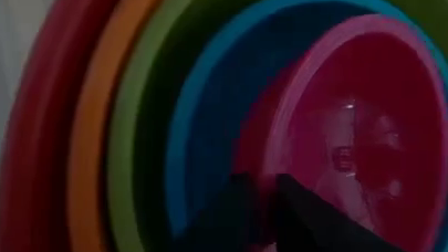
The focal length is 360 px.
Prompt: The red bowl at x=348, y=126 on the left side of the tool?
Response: No.

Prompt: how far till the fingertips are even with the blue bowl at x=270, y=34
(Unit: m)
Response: 0.032 m.

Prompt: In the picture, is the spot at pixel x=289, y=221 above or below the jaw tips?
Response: Below.

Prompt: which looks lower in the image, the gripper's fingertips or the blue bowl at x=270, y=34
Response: The gripper's fingertips.

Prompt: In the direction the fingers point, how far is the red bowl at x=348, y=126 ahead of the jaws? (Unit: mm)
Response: 42 mm.

